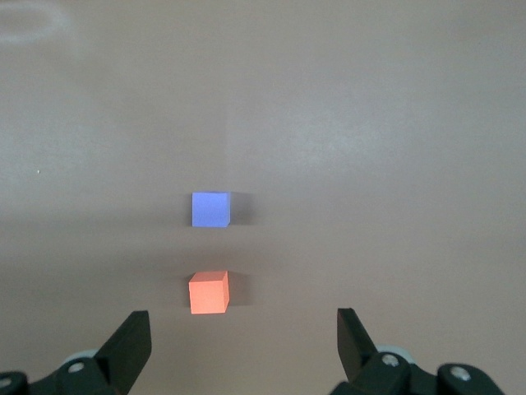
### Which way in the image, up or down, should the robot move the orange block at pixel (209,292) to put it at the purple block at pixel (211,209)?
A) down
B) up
B

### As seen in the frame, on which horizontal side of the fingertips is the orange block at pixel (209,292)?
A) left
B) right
A

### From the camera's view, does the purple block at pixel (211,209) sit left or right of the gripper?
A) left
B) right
A

